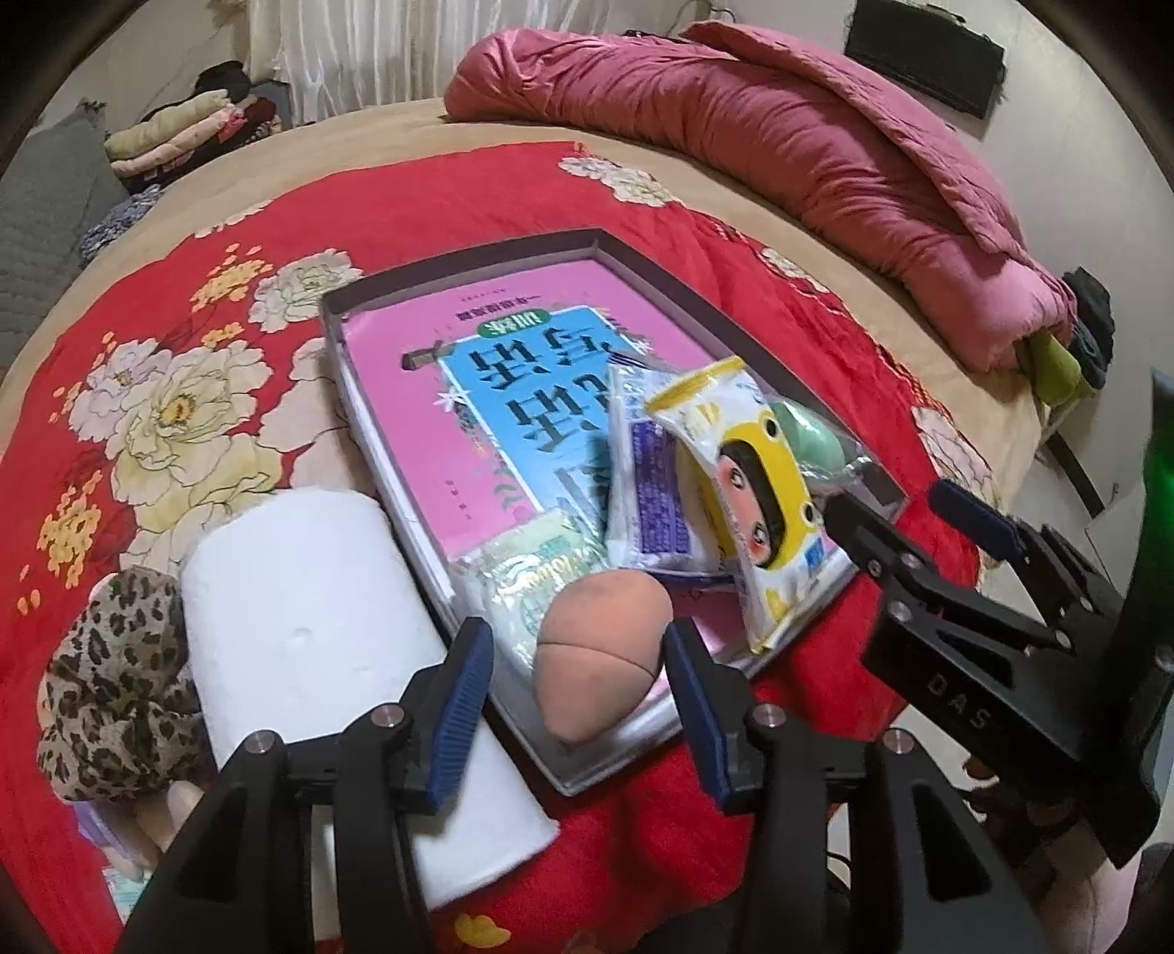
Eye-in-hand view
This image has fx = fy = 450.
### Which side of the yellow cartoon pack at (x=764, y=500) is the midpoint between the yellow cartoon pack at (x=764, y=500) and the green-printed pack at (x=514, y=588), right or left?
left

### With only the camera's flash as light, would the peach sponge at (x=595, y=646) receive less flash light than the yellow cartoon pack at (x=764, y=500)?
no

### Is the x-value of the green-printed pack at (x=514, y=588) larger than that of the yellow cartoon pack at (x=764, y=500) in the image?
no

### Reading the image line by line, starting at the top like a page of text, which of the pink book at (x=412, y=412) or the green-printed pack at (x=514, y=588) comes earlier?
the pink book

